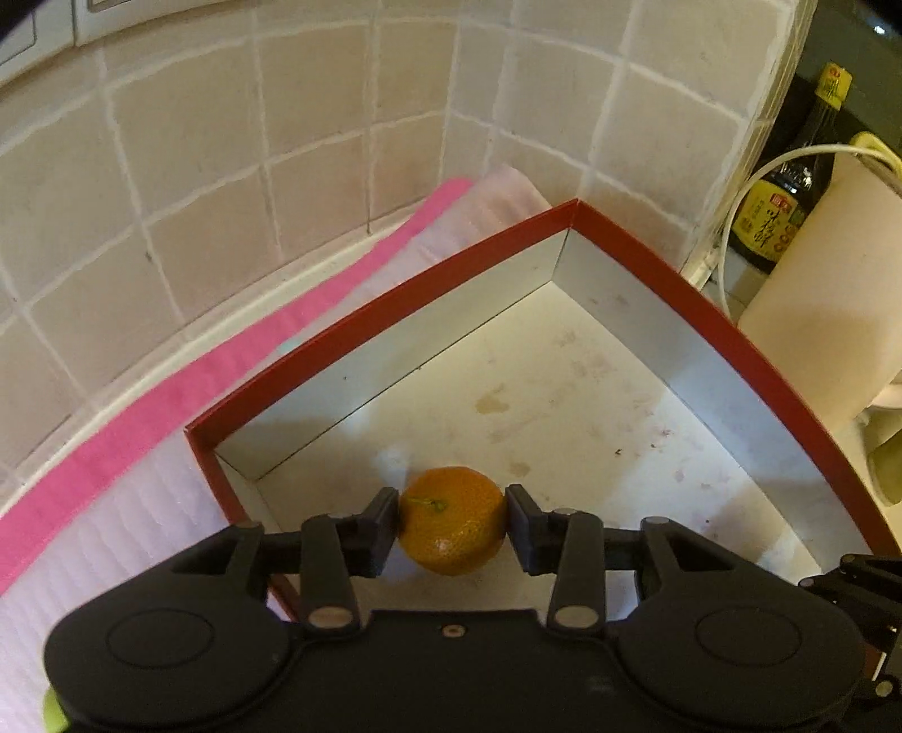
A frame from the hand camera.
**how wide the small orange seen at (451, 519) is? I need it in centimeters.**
3.4 cm

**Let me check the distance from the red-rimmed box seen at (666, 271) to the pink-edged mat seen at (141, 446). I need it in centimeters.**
28.8 cm

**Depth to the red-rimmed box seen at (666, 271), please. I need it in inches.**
7.4 in

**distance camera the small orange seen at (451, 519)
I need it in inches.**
4.9 in

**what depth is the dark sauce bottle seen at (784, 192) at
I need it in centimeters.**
29.7 cm

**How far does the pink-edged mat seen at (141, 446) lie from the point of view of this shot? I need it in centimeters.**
17.6 cm

